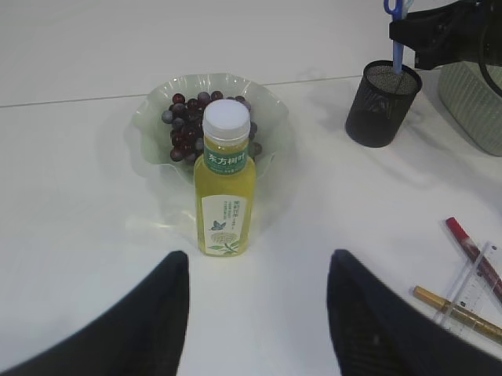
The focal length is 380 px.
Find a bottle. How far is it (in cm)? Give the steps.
Location: (225, 170)
Edges: (194, 177), (256, 177)
Size in the image = 256 - 194 = 62 px
Real size ≈ 5.9 cm
Distance from the camera = focal length * real size / size in the image = 380 * 5.9 / 62 = 36.2 cm
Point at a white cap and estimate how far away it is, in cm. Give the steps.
Location: (225, 123)
Edges: (202, 122), (249, 122)
Size in the image = 249 - 202 = 47 px
Real size ≈ 3.9 cm
Distance from the camera = focal length * real size / size in the image = 380 * 3.9 / 47 = 31.5 cm
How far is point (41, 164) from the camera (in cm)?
53.4
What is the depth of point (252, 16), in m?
0.830
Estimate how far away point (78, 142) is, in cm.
56.4
